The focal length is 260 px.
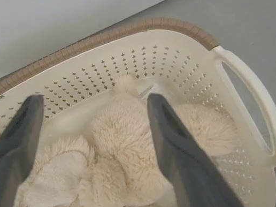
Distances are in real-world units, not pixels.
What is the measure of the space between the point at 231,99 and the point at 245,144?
47mm

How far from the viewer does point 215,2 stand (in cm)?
42.4

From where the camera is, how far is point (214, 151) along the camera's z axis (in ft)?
0.949

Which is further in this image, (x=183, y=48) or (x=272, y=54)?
(x=272, y=54)

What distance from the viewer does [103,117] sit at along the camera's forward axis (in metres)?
0.294

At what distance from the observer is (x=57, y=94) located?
1.108 feet

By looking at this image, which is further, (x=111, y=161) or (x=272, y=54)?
(x=272, y=54)

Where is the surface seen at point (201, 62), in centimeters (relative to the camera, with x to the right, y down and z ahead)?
(6.6, -4.4, 28.9)

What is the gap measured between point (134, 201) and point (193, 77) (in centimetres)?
15.5

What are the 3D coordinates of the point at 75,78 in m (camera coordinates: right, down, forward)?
(-0.080, -0.031, 0.321)

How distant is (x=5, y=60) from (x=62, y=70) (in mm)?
121

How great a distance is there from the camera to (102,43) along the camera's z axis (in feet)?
0.886

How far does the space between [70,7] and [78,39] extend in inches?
3.72

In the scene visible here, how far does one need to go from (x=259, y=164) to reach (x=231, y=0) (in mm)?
276

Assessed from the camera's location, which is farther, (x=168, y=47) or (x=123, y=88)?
(x=123, y=88)

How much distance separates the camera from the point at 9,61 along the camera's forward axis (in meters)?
0.357

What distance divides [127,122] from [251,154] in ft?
0.409

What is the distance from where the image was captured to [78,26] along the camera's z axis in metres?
0.347

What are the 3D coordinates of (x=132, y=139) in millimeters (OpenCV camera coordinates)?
(-8, 38, 276)

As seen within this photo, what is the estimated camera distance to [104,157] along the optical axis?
278 millimetres

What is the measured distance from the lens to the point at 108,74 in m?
0.345
